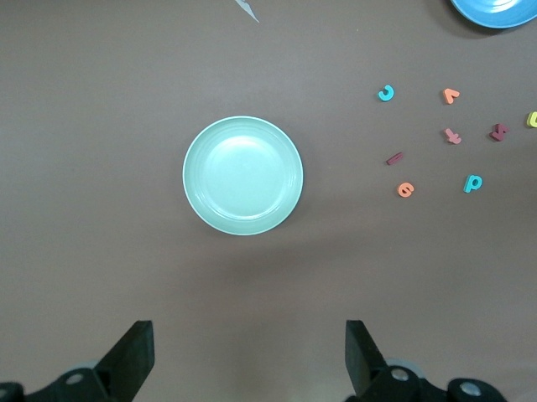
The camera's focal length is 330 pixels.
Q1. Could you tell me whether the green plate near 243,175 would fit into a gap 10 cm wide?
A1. no

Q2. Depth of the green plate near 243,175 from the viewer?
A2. 553 mm

